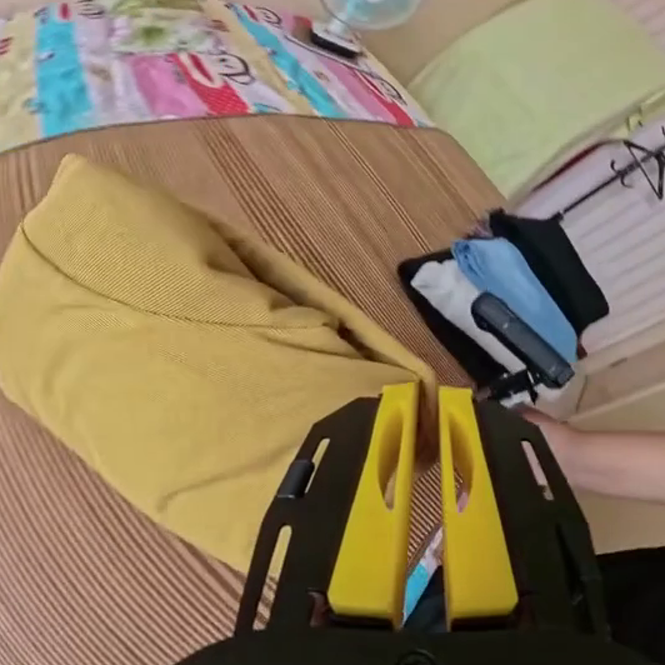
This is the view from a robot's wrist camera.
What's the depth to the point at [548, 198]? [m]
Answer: 1.879
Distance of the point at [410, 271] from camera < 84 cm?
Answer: Yes.
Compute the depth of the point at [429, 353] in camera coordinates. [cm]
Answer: 57.1
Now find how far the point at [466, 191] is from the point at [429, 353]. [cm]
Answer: 66.5
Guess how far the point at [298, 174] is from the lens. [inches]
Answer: 25.3
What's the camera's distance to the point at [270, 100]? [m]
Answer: 0.738
